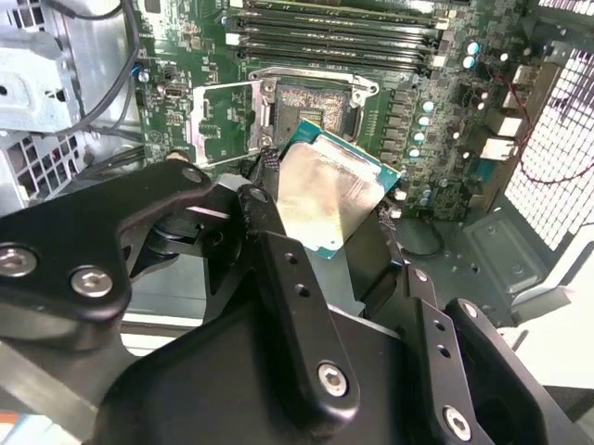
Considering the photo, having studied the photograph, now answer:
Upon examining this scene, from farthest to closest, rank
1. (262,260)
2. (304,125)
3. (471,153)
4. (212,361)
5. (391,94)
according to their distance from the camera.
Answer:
1. (471,153)
2. (391,94)
3. (304,125)
4. (262,260)
5. (212,361)

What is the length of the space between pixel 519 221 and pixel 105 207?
29.1 centimetres

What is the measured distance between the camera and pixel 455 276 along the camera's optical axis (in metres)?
0.297

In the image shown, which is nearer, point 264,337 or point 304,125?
point 264,337

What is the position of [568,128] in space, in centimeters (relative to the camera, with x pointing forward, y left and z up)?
(23.5, -17.6, 6.0)

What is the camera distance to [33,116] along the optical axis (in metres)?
0.224

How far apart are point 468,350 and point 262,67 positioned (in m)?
0.249

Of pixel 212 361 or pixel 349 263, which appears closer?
pixel 212 361

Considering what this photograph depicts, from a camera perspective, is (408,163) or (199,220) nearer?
(199,220)

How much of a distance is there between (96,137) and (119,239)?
308 millimetres

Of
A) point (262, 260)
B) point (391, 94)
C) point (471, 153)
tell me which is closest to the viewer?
point (262, 260)

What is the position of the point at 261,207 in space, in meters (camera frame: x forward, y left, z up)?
(0.108, 0.010, 0.004)

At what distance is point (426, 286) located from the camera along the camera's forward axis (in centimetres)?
11.5

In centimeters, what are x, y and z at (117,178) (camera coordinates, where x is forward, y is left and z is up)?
(8.7, 4.2, 1.0)

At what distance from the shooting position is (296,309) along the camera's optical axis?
0.237 feet

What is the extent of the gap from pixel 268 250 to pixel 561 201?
0.234 meters

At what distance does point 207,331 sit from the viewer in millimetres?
68

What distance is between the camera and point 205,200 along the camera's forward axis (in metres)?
0.106

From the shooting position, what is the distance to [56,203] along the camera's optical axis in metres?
0.071

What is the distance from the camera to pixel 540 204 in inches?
10.10

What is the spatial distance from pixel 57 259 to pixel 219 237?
0.167 feet

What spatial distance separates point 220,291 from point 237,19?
21.8 cm

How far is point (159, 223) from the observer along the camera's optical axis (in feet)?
0.325
